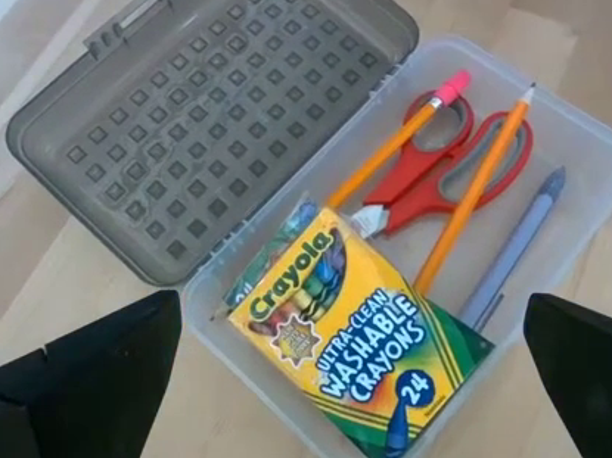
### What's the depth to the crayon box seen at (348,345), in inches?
The crayon box seen at (348,345) sits about 8.1 in away.

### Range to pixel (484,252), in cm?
About 26.1 cm.

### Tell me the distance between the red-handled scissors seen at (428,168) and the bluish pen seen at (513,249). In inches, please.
They're about 2.5 in apart.

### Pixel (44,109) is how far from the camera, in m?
I'd say 0.273 m.

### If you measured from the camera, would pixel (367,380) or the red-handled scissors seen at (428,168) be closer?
Pixel (367,380), I think.

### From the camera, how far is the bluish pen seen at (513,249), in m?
Looks like 0.255 m.

